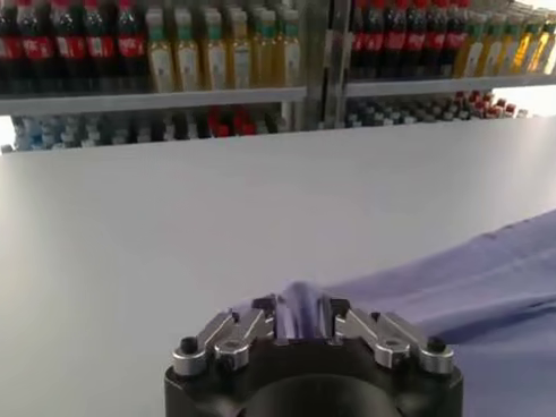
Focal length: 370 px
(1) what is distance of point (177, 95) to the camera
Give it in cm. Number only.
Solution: 101.7
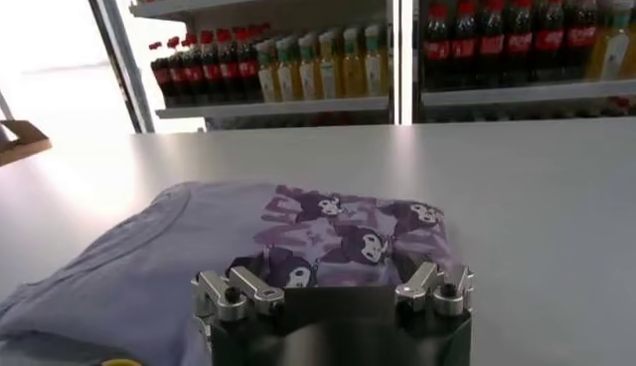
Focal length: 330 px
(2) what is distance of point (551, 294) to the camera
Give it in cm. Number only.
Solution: 21.0
